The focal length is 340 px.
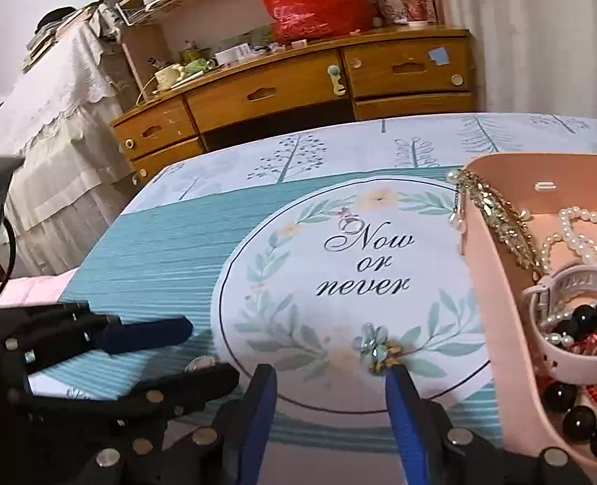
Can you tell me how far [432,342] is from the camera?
144mm

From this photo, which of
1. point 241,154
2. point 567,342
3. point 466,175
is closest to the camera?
point 567,342

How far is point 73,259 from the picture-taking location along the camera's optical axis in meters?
1.37

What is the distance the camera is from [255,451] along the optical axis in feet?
0.24

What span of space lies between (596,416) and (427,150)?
10.44 inches

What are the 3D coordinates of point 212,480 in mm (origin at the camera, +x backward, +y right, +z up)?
(-59, -21, -52)

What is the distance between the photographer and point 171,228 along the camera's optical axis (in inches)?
12.53

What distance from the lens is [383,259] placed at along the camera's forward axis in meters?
0.20

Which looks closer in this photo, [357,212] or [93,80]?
[357,212]

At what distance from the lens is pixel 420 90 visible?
800 millimetres

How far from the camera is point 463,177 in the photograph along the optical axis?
6.06 inches

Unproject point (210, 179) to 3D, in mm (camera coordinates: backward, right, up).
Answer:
(-382, -104, 75)

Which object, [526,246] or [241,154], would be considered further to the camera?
[241,154]

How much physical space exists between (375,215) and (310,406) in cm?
14.3

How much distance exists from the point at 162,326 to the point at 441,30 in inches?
35.21

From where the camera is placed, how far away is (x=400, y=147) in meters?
0.31

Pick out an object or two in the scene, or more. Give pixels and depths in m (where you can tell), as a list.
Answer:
- pink box [504, 303]: 0.102 m
- small clear earring [347, 217]
- wooden drawer cabinet [319, 85]: 0.857 m
- pink watch [580, 357]: 0.081 m
- blue flower brooch [379, 345]: 0.152 m

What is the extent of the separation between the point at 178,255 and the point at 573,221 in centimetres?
30.7
